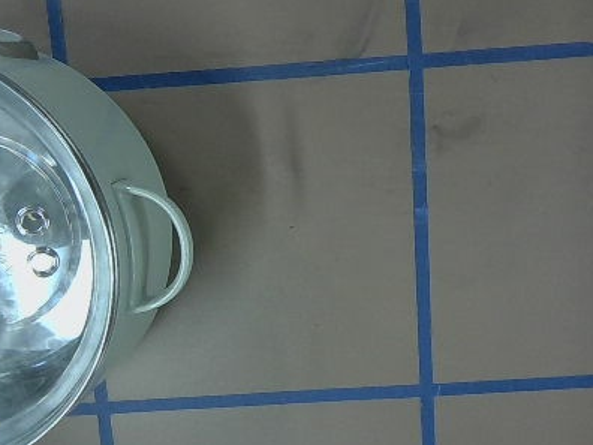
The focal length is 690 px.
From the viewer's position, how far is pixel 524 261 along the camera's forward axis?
49.0 centimetres

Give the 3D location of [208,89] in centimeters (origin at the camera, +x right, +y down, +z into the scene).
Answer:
(-6.0, -9.2, 48.1)

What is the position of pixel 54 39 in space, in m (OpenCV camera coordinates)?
(-0.166, -0.126, 0.482)

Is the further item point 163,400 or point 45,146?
point 163,400

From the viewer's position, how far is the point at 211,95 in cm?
48.2

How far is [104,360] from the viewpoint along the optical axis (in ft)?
1.264

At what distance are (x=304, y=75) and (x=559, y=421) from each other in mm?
316

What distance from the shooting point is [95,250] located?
371mm

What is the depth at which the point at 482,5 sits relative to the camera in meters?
0.460

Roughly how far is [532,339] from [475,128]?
0.160 meters

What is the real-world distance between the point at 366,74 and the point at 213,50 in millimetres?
106

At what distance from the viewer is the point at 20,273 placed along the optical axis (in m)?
0.435

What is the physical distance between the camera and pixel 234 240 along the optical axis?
50.0 centimetres

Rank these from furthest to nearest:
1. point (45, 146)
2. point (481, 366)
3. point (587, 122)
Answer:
point (481, 366) → point (587, 122) → point (45, 146)

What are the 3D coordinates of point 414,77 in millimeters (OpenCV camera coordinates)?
(81, -100, 471)

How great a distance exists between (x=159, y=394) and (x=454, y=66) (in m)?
0.321

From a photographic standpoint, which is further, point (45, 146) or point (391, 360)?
point (391, 360)

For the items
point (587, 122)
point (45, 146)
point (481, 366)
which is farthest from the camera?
point (481, 366)

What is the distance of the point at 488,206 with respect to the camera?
484 millimetres

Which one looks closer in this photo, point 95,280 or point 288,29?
point 95,280

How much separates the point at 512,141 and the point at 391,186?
0.089m

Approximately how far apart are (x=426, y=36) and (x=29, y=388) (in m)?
0.334

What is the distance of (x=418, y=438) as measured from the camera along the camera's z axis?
519mm
